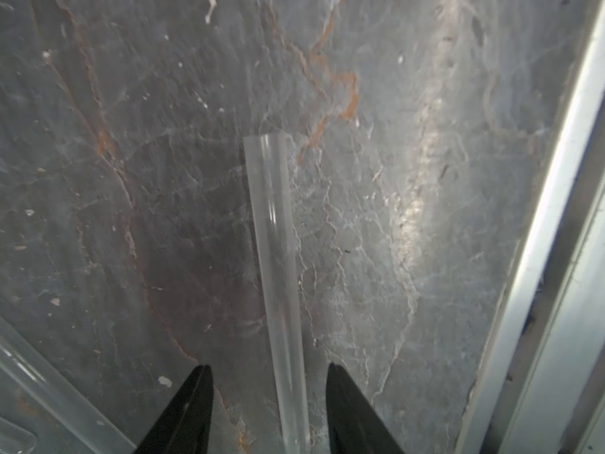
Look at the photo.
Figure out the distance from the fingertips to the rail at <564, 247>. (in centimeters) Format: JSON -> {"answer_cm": 11.7}
